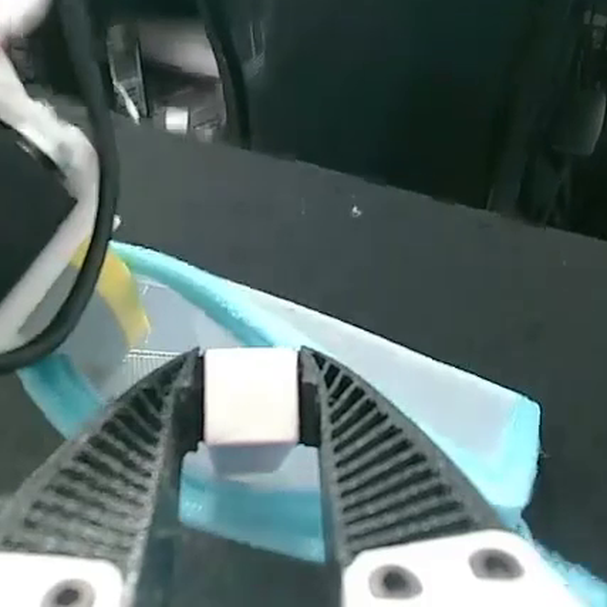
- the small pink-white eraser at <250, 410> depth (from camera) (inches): 5
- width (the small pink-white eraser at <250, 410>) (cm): 2
